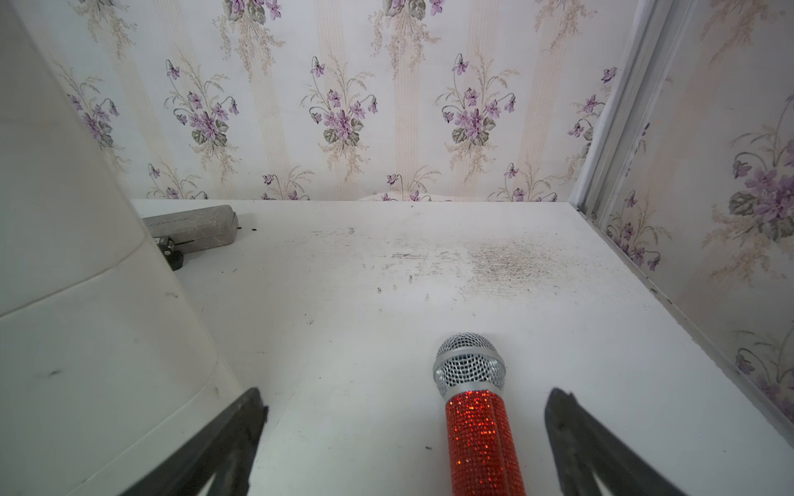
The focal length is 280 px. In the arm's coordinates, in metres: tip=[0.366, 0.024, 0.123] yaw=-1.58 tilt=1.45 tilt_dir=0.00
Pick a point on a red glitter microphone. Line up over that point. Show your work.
Red glitter microphone: at (469, 366)
Going straight down, the gripper lands: below the picture
Error right in the picture ≈ 0.044 m
Error up in the picture ≈ 0.064 m
Picture right, in the arm's axes = (cos(yaw), sin(yaw)) = (cos(-1.58), sin(-1.58)) = (-0.009, -1.000)
Picture up, in the arm's axes = (-sin(yaw), cos(yaw)) = (1.000, -0.009)
Move = error right × picture right + error up × picture up = 0.044 × (-0.009, -1.000) + 0.064 × (1.000, -0.009) = (0.064, -0.045) m
Target = tip + move = (0.366, 0.024) + (0.064, -0.045) = (0.430, -0.021) m
Distance to move = √(0.064² + (-0.045)²) = 0.078 m
Lined up to begin with (within 0.02 m)? 0.078 ≥ 0.02, so no
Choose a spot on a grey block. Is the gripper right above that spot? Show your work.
Grey block: at (205, 228)
Going straight down, the gripper lands: below the picture
Error right in the picture ≈ -0.268 m
Error up in the picture ≈ 0.272 m
Picture right, in the arm's axes = (cos(yaw), sin(yaw)) = (cos(-1.58), sin(-1.58)) = (-0.009, -1.000)
Picture up, in the arm's axes = (-sin(yaw), cos(yaw)) = (1.000, -0.009)
Move = error right × picture right + error up × picture up = -0.268 × (-0.009, -1.000) + 0.272 × (1.000, -0.009) = (0.274, 0.266) m
Target = tip + move = (0.366, 0.024) + (0.274, 0.266) = (0.640, 0.290) m
Distance to move = √(0.274² + 0.266²) = 0.382 m
Lined up (within 0.02 m)? 0.382 ≥ 0.02, so no
